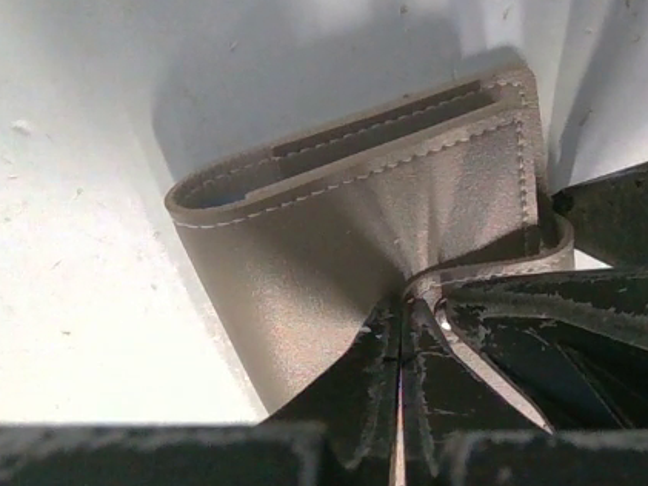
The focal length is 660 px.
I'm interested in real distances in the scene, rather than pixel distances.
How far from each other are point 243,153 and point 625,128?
90 mm

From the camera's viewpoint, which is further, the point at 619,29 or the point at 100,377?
the point at 100,377

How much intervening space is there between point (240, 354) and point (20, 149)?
0.202 ft

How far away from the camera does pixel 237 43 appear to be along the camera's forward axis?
0.409 ft

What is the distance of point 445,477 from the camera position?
1.51 inches

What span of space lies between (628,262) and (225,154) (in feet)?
0.310

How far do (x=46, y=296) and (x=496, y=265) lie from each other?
9.6 centimetres

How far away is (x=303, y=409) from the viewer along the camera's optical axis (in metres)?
0.088

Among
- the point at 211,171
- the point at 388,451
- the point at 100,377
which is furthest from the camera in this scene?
the point at 100,377

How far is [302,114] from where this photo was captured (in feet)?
0.441

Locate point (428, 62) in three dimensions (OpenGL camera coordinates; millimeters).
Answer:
(22, 37, -133)

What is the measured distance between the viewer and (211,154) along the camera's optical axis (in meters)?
0.136

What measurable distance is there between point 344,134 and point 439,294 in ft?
0.135

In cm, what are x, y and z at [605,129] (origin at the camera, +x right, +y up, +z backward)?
(6.7, 2.7, -15.1)

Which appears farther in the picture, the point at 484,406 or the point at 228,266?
the point at 228,266

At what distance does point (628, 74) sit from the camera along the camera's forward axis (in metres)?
0.144

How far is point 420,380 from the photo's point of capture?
9.6 centimetres

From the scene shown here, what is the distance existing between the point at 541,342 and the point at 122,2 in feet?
0.315

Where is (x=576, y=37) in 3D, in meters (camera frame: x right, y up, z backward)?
(0.055, 0.044, -0.136)

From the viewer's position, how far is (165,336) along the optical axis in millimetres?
158

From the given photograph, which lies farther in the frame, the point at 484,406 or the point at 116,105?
the point at 116,105

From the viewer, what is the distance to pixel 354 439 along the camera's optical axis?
0.247ft

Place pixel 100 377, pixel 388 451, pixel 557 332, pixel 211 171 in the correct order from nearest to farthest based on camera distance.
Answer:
pixel 388 451 → pixel 557 332 → pixel 211 171 → pixel 100 377
